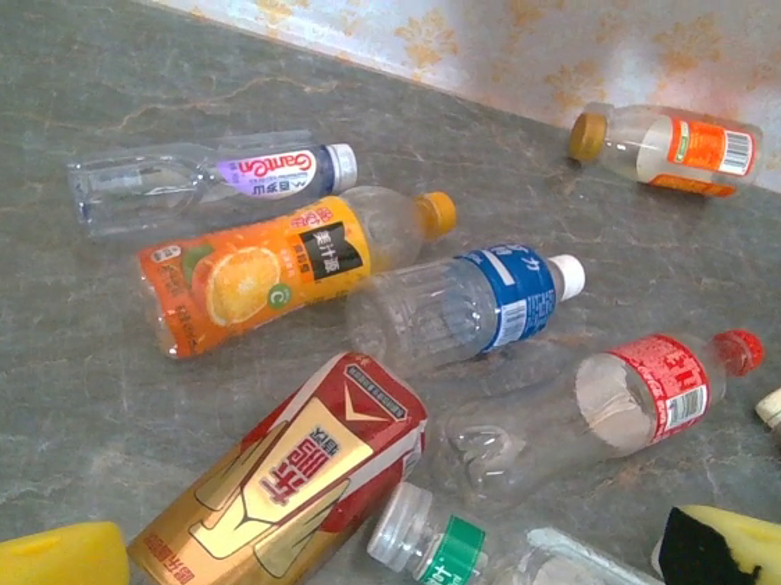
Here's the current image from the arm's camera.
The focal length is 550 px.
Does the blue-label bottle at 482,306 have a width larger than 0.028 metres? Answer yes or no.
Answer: yes
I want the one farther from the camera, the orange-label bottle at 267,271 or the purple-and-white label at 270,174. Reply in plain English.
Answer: Between the orange-label bottle at 267,271 and the purple-and-white label at 270,174, the more distant from the lens is the purple-and-white label.
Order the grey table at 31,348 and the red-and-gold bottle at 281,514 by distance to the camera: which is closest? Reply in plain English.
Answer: Comparing how far the grey table at 31,348 and the red-and-gold bottle at 281,514 are from the camera, the nearer is the red-and-gold bottle.
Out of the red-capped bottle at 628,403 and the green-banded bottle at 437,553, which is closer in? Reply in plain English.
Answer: Of the red-capped bottle at 628,403 and the green-banded bottle at 437,553, the shallower in depth is the green-banded bottle.
